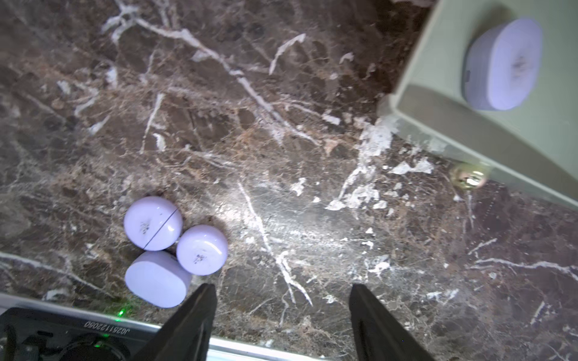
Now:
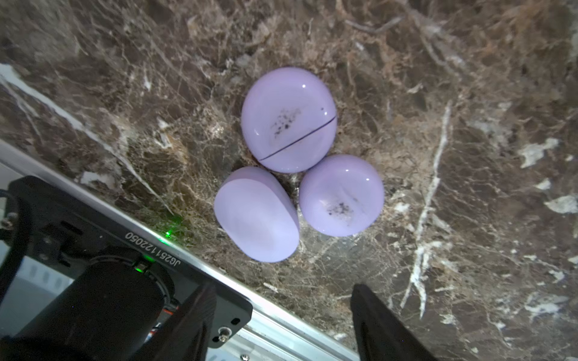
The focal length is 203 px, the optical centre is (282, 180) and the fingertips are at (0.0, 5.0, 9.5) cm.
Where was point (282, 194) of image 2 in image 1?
[165, 261]
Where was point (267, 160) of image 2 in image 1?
[146, 247]
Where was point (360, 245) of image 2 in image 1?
[241, 272]
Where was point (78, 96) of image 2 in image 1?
[35, 248]
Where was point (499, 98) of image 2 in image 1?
[260, 170]
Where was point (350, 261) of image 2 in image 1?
[241, 284]
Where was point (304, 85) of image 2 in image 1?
[148, 206]
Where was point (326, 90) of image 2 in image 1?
[165, 201]
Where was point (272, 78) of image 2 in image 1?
[134, 206]
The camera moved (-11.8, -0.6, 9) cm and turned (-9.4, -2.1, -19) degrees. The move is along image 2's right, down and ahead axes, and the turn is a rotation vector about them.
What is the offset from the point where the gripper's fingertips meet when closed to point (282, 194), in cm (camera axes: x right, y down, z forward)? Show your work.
Match in image 1: (165, 261)
Lens distortion: small
Without the rotation = (165, 261) rotated by (9.4, 2.1, 19) degrees = (165, 186)
Shift in x = 165 - 282 = -117 px
Pixels from centre = 165 - 282 = -117 px
Depth = (focal length * move right - pixels from centre * move ahead) / shift = (203 * (-11.8) - (-117) * 9) / (-117) = (-2395.4 - (-1053)) / (-117) = -1342.4 / (-117) = 11.5 cm
Right of the camera = (x - centre x) * depth / focal length = (282 - 282) * 11.5 / 203 = 0.0 cm
Down from the camera = (y - centre y) * depth / focal length = (194 - 180) * 11.5 / 203 = 0.8 cm
From the fingertips = (right, down, depth) - fingertips = (0.0, 0.8, 11.5) - (0.0, 5.0, 9.5) = (0.0, -4.2, 2.0) cm
Between the fingers? no
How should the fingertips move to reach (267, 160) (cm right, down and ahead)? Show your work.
Match in image 1: (146, 247)
Lens distortion: small
Without the rotation = (146, 247) rotated by (9.4, 2.1, 19) degrees = (151, 167)
Shift in x = 151 - 267 = -116 px
Pixels from centre = 151 - 282 = -131 px
Depth = (focal length * move right - pixels from centre * move ahead) / shift = (203 * (-11.8) - (-131) * 9) / (-116) = (-2395.4 - (-1179)) / (-116) = -1216.4 / (-116) = 10.5 cm
Right of the camera = (x - centre x) * depth / focal length = (267 - 282) * 10.5 / 203 = -0.8 cm
Down from the camera = (y - centre y) * depth / focal length = (160 - 180) * 10.5 / 203 = -1.0 cm
From the fingertips = (right, down, depth) - fingertips = (-0.8, -1.0, 10.5) - (0.0, 5.0, 9.5) = (-0.8, -6.0, 1.0) cm
Between the fingers? no
